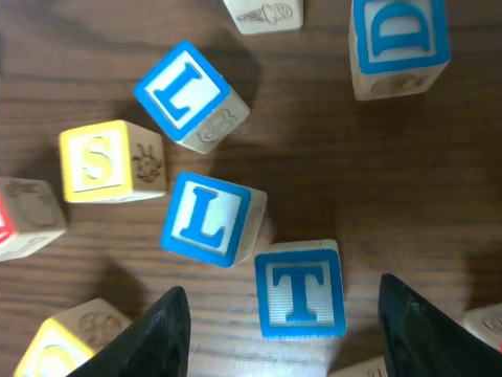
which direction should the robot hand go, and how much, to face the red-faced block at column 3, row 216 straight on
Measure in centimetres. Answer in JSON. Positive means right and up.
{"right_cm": -11.3, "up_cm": 0.2}
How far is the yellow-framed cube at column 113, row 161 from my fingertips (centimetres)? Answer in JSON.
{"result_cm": 8.6}
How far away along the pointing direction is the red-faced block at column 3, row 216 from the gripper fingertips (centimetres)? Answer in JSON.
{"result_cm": 4.9}
